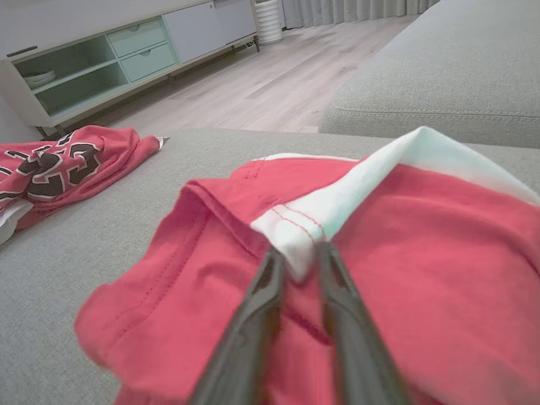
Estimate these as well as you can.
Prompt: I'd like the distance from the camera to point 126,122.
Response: roughly 199.3 centimetres

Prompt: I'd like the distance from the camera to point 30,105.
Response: roughly 175.2 centimetres

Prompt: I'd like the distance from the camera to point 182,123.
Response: roughly 172.1 centimetres

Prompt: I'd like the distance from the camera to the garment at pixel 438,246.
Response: roughly 9.7 centimetres

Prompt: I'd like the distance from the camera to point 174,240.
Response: roughly 13.0 centimetres

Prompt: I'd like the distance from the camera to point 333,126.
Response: roughly 48.4 centimetres

